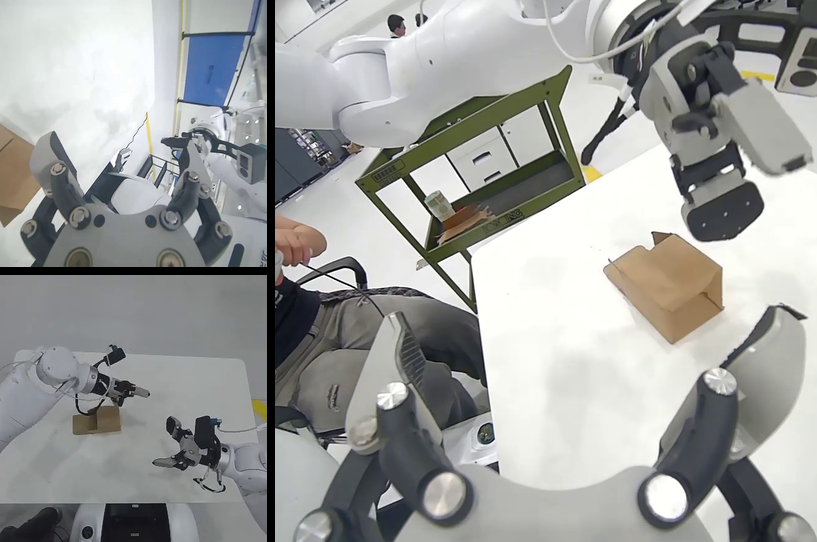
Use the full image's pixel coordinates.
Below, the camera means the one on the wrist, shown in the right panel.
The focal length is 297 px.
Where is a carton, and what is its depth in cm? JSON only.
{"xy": [671, 283], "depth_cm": 33.0}
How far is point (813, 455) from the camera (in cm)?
24.2
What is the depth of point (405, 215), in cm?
251.8
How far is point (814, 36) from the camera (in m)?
0.16
